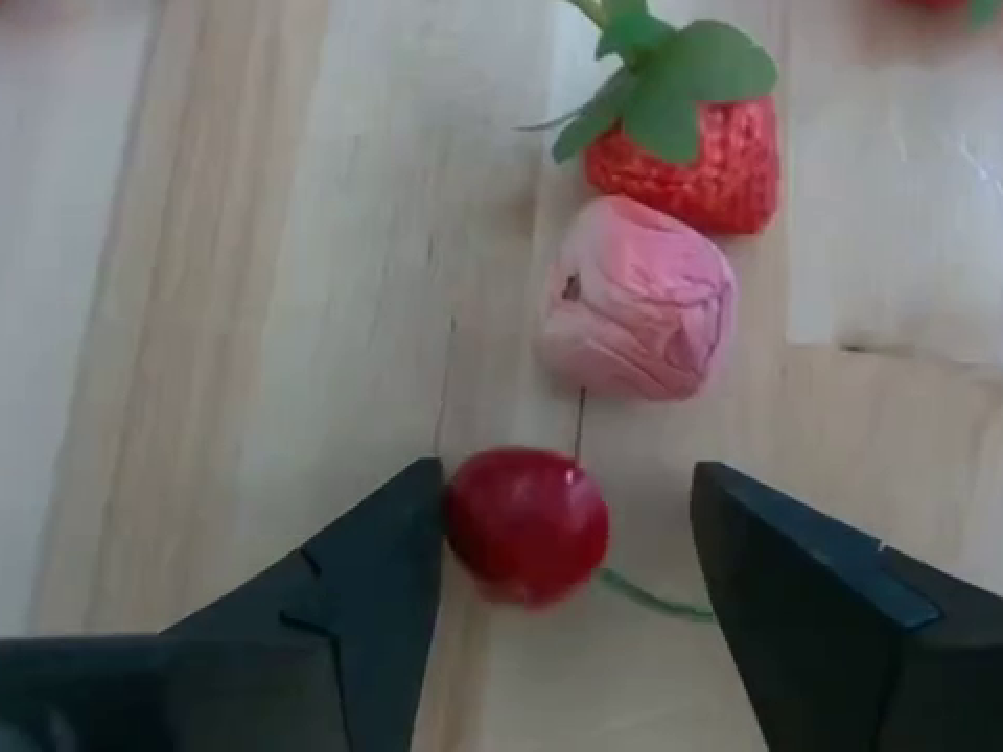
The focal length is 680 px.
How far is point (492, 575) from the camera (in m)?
0.097
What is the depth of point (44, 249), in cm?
11.7
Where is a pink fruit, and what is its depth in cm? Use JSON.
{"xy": [640, 301], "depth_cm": 9.9}
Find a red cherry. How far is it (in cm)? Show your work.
Position in the image: (525, 523)
Edge pixels: (526, 450), (526, 604)
Span in pixels = 604 - 450 = 154 px
Physical span ≈ 2.2 cm
Depth = focal length × physical span / span in pixels = 680 × 2.2 / 154 = 9.7 cm
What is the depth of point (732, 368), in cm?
12.2
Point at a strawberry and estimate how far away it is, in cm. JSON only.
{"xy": [692, 134], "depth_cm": 9.8}
